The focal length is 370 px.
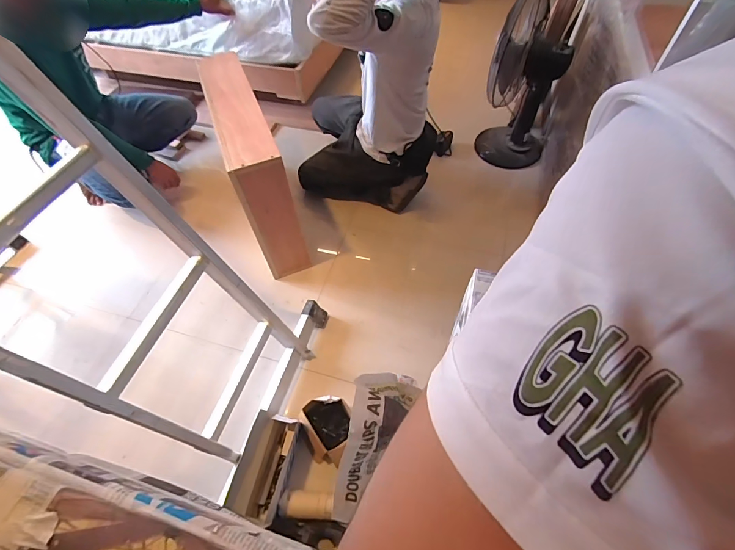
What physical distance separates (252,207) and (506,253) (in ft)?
2.942

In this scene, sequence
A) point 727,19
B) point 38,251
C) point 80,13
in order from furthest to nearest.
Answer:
point 38,251 → point 80,13 → point 727,19

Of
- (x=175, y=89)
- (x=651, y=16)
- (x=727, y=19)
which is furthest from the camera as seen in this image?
(x=175, y=89)

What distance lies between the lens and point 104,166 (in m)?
0.599

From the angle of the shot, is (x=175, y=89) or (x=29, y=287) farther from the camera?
(x=175, y=89)

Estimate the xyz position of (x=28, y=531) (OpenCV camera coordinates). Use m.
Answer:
(-0.245, 0.185, 0.273)

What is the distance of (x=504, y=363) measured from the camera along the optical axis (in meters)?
0.120

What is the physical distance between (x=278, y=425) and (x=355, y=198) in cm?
91.8

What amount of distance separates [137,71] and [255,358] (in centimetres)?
175.8

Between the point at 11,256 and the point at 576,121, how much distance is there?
2123 millimetres

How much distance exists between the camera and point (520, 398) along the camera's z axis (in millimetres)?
112

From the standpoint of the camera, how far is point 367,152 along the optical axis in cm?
127.8

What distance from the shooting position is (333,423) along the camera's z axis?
101.8cm

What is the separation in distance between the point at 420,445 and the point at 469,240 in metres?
1.336

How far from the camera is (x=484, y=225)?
4.773ft

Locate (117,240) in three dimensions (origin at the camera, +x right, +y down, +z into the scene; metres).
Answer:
(-1.023, -0.145, 1.494)

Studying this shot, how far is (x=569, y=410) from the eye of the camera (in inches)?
3.93

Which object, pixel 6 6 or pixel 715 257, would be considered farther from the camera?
pixel 6 6

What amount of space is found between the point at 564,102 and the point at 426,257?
2.697 feet

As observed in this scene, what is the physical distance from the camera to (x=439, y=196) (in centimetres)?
156.2

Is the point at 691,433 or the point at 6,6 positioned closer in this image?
the point at 691,433

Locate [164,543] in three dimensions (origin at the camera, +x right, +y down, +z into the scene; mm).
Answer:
(-144, 190, 268)

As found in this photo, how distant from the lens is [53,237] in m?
1.453
